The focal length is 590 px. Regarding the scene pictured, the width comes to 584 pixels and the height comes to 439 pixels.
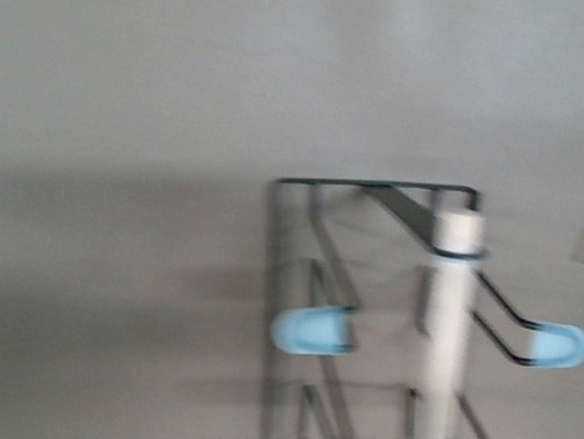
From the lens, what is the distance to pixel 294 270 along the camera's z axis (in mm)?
390

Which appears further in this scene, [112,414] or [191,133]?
[112,414]

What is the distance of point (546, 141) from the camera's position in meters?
0.377

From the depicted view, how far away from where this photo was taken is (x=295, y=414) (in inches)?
16.18

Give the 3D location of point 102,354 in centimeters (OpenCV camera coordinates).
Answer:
(-12.9, 9.2, 39.9)

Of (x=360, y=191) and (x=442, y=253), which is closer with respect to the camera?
(x=442, y=253)

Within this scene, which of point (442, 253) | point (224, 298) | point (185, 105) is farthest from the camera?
point (224, 298)

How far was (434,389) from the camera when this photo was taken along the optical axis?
21.5 centimetres

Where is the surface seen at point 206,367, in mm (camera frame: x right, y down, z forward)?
(-59, 102, 403)

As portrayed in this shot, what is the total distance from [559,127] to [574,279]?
105mm

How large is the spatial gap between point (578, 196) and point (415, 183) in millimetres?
112

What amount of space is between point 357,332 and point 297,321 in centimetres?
15.0

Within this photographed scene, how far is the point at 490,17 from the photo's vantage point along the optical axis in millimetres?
361

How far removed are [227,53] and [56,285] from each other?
186mm

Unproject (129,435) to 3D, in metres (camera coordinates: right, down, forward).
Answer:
(-0.115, 0.153, 0.412)

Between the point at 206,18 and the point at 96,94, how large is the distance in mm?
81

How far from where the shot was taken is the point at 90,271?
0.387 meters

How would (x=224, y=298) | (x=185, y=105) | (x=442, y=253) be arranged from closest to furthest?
(x=442, y=253)
(x=185, y=105)
(x=224, y=298)

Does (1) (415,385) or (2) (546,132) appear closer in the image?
(2) (546,132)

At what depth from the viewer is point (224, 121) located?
0.370 metres

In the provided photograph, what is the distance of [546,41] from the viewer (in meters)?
0.365

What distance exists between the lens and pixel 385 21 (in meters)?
0.360

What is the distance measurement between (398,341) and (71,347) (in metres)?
0.223
